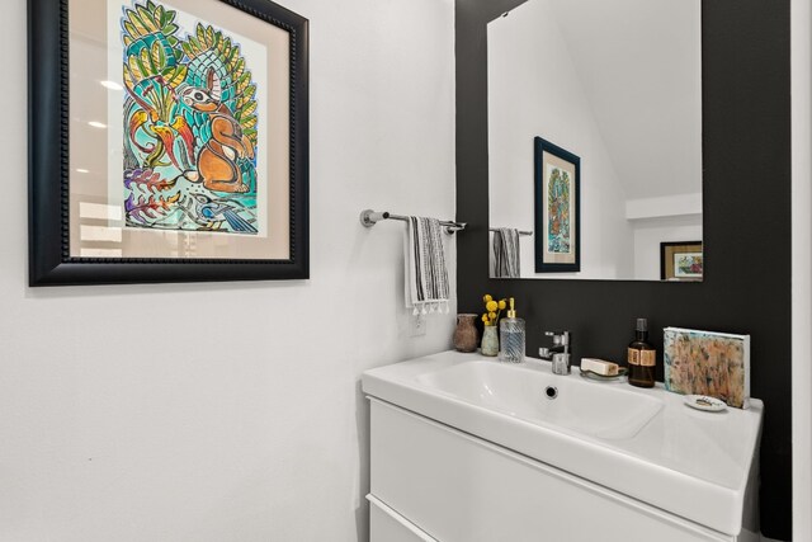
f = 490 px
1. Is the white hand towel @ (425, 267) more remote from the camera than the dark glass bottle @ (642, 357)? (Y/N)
Y
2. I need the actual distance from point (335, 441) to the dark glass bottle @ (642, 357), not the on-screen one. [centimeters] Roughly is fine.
90 centimeters
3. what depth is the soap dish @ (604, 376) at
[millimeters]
1341 millimeters
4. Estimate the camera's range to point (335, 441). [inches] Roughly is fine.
58 inches
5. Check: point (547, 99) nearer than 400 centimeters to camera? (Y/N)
Y
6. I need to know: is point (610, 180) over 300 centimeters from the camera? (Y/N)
N
